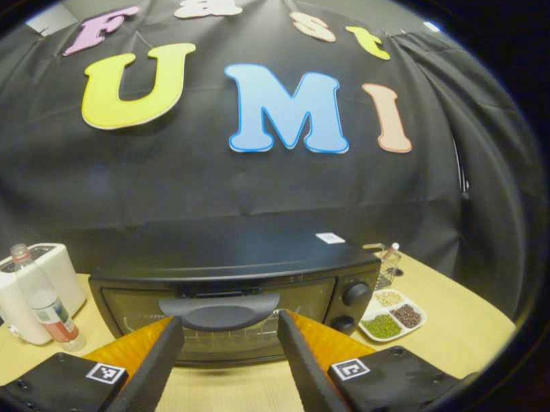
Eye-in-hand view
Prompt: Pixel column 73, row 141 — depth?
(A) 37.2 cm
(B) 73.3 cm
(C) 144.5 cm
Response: (A) 37.2 cm

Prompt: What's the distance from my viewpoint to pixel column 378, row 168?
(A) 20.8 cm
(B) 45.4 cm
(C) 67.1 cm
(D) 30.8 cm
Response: (C) 67.1 cm

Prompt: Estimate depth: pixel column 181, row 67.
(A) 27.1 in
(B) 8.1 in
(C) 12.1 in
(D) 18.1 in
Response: (D) 18.1 in

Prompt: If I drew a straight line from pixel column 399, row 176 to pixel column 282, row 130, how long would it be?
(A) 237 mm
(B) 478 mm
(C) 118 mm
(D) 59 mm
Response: (B) 478 mm

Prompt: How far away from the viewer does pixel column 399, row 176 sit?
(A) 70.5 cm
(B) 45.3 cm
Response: (A) 70.5 cm

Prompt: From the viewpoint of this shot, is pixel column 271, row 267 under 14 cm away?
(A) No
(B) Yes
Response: (A) No

